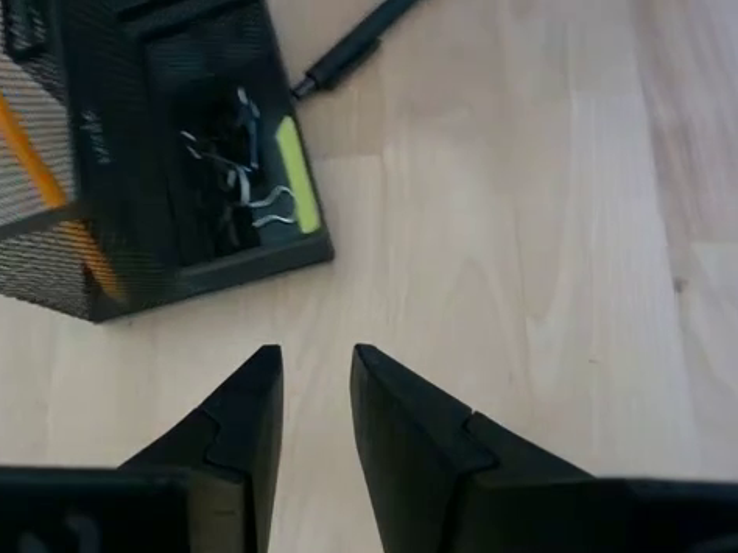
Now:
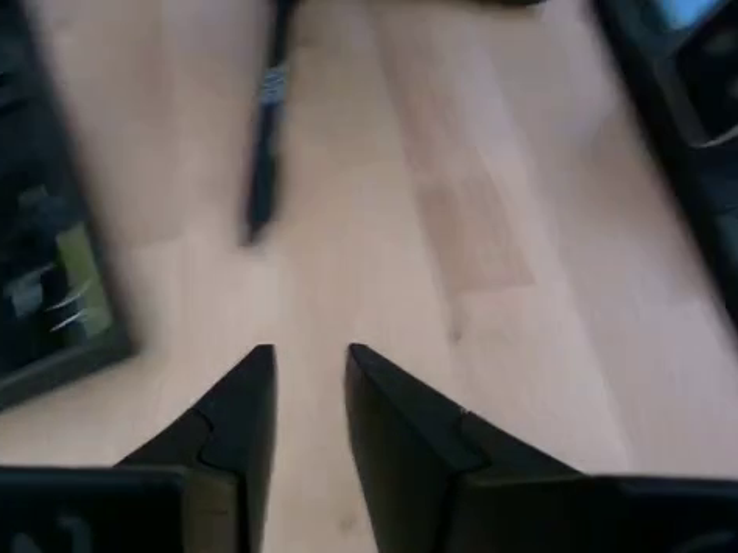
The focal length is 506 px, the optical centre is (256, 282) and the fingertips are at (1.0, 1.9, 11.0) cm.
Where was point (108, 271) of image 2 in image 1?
[314, 176]
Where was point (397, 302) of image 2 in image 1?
[617, 242]
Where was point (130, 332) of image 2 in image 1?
[330, 238]
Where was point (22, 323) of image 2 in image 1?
[229, 214]
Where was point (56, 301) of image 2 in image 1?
[261, 198]
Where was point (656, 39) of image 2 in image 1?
out of view
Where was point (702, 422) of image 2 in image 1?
out of view
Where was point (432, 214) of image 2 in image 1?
[667, 152]
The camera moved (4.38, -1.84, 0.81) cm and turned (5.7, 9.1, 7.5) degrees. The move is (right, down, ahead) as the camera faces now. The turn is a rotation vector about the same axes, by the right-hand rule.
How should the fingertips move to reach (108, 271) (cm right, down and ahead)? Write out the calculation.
Match in image 1: (314, 176)
Lens distortion: small
Without the rotation = (314, 176) rotated by (-5.7, -9.1, -7.5) degrees = (222, 227)
Disparity in x = 222 - 108 = 114 px
Pixels from centre = 222 - 256 = -34 px
Depth = (focal length * move right - pixels from centre * move ahead) / disparity = (506 * 4.38 - (-34) * 0.81) / 114 = (2216.28 - (-27.54)) / 114 = 2243.82 / 114 = 19.7 cm
Right of the camera = (x - centre x) * depth / focal length = (108 - 256) * 19.7 / 506 = -5.8 cm
Down from the camera = (y - centre y) * depth / focal length = (271 - 282) * 19.7 / 506 = -0.4 cm
From the fingertips = (right, down, depth) - fingertips = (-5.8, -0.4, 19.7) - (1.0, 1.9, 11.0) = (-6.8, -2.3, 8.7) cm
Between the fingers? no
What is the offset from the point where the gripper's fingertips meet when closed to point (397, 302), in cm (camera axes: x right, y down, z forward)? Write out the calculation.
Match in image 1: (617, 242)
Lens distortion: small
Without the rotation = (617, 242) rotated by (-5.7, -9.1, -7.5) degrees = (501, 256)
Disparity in x = 501 - 397 = 104 px
Pixels from centre = 501 - 256 = 245 px
Depth = (focal length * move right - pixels from centre * move ahead) / disparity = (506 * 4.38 - 245 * 0.81) / 104 = (2216.28 - 198.45) / 104 = 2017.83 / 104 = 19.4 cm
Right of the camera = (x - centre x) * depth / focal length = (397 - 256) * 19.4 / 506 = 5.4 cm
Down from the camera = (y - centre y) * depth / focal length = (302 - 282) * 19.4 / 506 = 0.8 cm
From the fingertips = (right, down, depth) - fingertips = (5.4, 0.8, 19.4) - (1.0, 1.9, 11.0) = (4.4, -1.1, 8.4) cm
Between the fingers? no
